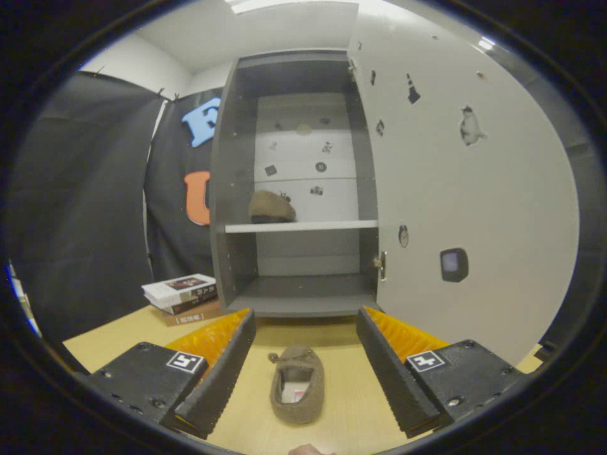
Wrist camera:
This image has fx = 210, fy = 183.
Depth reading at the shelf @ (302, 226)? ~45.1cm
Is the open shoe cabinet @ (296, 297) at less than 100cm from the camera? yes
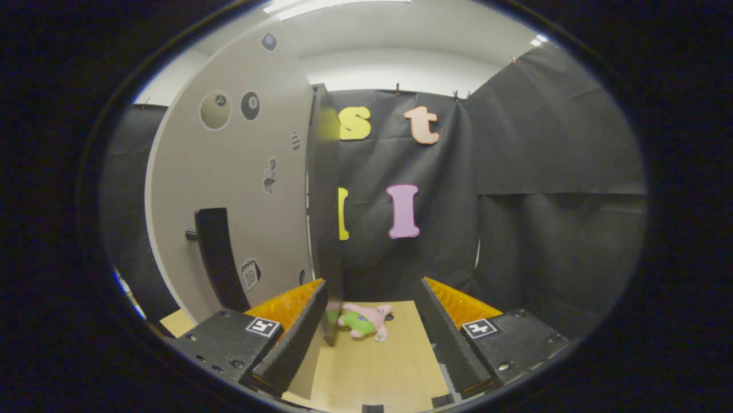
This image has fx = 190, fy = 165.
Depth reading at point (385, 275)? ~99.7cm
Is point (507, 216) at less than 170cm from the camera? yes
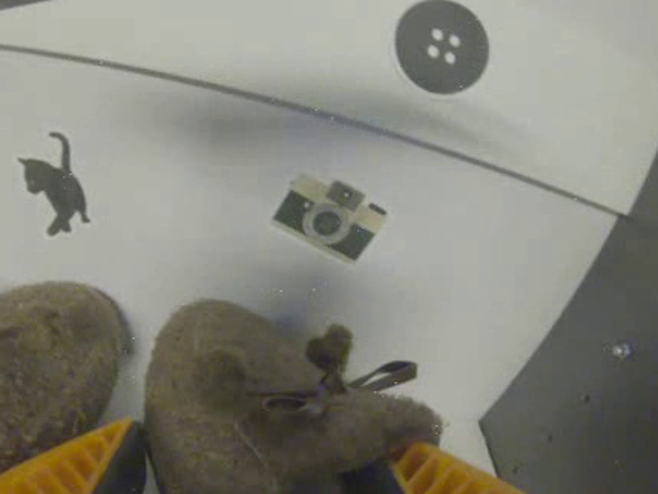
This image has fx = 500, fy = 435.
Depth reading at point (180, 189)? ~20.6cm
Is point (635, 45) at less than 11cm from the camera? no
